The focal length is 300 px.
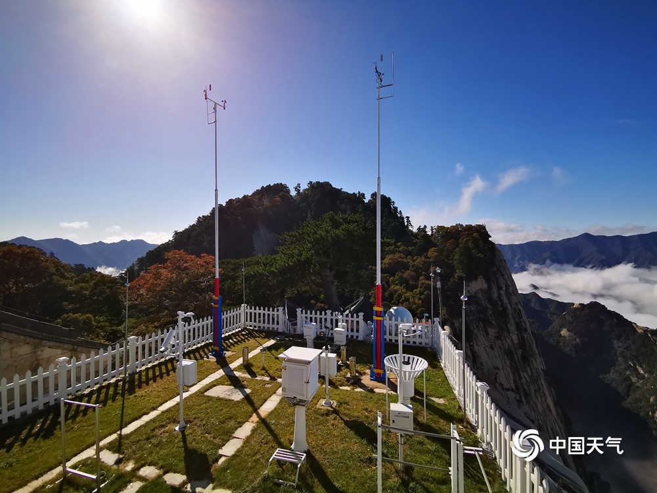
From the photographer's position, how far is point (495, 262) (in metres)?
38.9

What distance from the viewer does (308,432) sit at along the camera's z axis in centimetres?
591

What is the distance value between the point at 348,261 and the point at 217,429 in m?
13.5

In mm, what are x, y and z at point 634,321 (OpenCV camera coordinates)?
(63904, 15685, 63156)

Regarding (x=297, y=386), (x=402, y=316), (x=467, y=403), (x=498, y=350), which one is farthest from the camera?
(x=498, y=350)

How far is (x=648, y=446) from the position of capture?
4100 cm

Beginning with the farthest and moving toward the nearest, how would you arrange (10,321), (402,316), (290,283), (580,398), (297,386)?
(580,398), (290,283), (402,316), (10,321), (297,386)

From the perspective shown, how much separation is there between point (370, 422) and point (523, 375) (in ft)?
113

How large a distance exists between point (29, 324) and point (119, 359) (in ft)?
10.9

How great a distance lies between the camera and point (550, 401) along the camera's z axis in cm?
3666

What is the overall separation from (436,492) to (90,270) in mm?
38600

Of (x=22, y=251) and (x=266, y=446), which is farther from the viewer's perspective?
(x=22, y=251)

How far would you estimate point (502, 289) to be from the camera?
3741cm

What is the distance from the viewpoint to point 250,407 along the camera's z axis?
6.88m

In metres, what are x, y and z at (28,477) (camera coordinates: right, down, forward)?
(-4.58, 3.53, 4.62)

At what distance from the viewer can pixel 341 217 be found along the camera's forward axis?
2159 centimetres

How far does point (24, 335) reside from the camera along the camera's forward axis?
8.59m

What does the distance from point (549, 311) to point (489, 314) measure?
5326 centimetres

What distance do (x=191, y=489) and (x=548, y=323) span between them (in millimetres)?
86668

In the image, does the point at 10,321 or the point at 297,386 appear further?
the point at 10,321

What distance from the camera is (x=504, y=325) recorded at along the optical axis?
35250mm

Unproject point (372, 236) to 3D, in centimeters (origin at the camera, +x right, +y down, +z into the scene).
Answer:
(284, -61, 1941)

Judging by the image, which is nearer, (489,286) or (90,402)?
(90,402)
